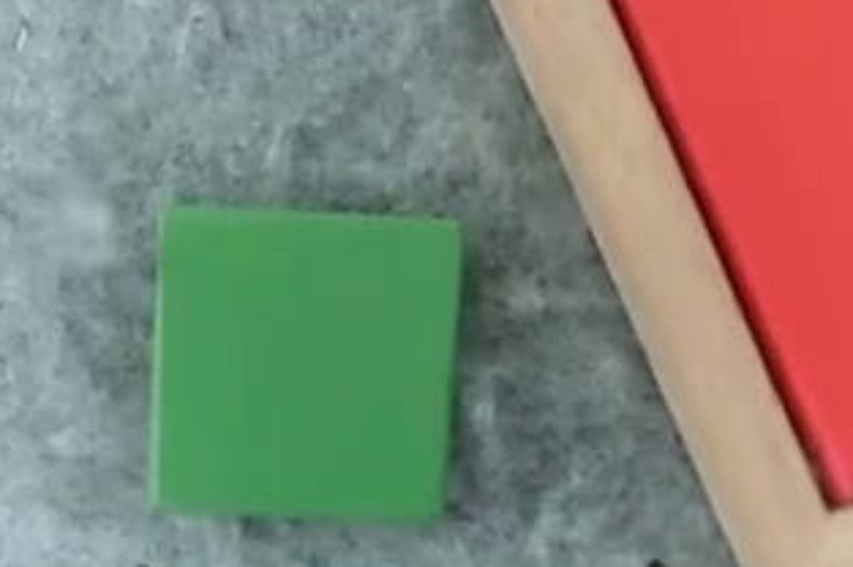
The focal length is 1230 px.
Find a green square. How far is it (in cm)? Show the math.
Pixel: (309, 366)
Edges: (151, 356), (456, 372)
Span in the image = √((456 - 151)² + (372 - 356)²) = 305 px
True span ≈ 3.3 cm
Depth = focal length × true span / span in the image = 1230 × 3.3 / 305 = 13.3 cm
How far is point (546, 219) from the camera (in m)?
0.139
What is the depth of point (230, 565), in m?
0.144
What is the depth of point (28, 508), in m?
0.144
